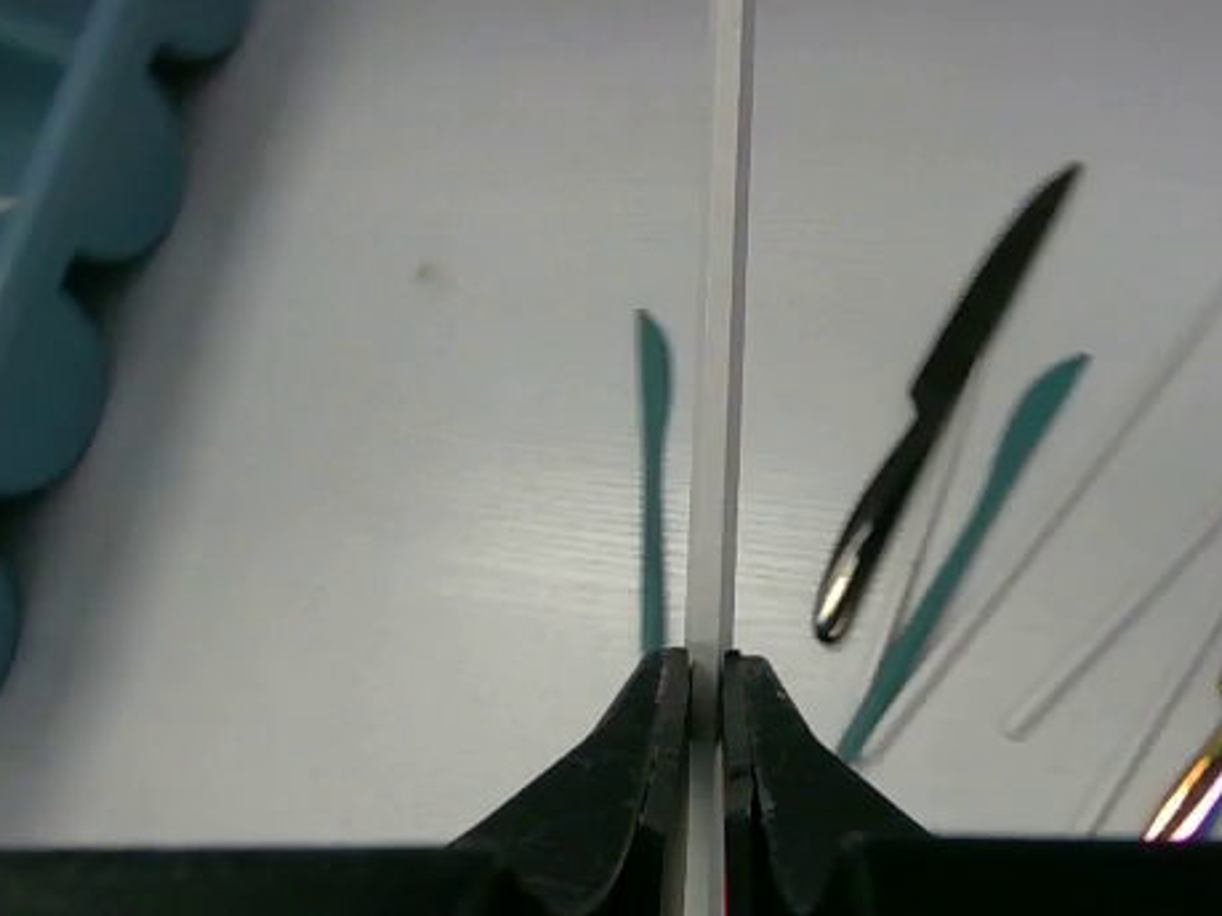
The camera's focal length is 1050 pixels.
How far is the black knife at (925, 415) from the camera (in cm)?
41.7
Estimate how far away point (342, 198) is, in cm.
51.3
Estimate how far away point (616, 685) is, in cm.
40.0
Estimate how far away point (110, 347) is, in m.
0.525
